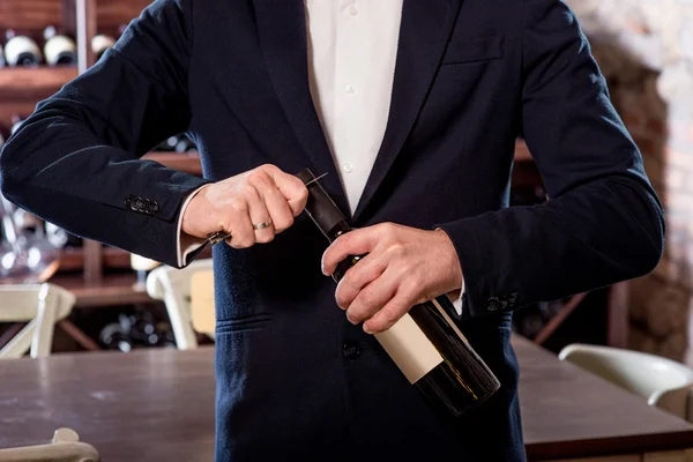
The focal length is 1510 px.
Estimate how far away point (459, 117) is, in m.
1.717
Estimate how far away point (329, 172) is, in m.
1.710
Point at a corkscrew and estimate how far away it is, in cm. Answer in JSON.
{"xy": [226, 235], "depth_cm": 152.3}
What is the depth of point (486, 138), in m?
1.716
